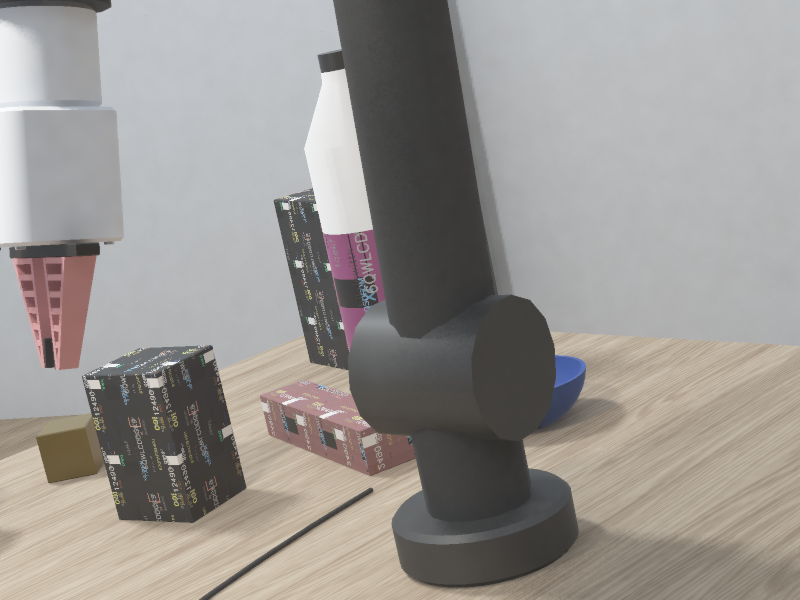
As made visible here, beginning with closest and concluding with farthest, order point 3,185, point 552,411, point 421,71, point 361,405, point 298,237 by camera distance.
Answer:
point 3,185 → point 421,71 → point 361,405 → point 552,411 → point 298,237

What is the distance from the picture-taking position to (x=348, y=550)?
105.4 centimetres

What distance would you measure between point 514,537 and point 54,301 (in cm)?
34.8

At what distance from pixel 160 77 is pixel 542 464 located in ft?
12.180

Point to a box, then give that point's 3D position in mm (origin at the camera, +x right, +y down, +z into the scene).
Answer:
(332, 428), at (-54, 103, 1230)

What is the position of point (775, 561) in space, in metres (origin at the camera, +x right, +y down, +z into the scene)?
(0.219, 0.153, 0.899)

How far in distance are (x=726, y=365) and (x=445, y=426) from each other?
41.5 cm

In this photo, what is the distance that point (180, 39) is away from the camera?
15.096 feet

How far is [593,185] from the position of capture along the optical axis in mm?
4178

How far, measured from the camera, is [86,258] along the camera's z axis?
711mm

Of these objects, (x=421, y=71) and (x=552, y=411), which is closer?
(x=421, y=71)

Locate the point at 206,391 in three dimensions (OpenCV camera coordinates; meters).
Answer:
(-0.150, 0.071, 1.193)

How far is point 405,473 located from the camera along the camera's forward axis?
1.184m

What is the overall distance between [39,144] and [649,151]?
11.465 feet

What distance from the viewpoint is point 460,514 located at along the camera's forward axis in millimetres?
965

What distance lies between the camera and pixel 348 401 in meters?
1.271

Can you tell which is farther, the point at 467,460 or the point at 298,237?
the point at 298,237

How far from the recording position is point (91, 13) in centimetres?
72.6
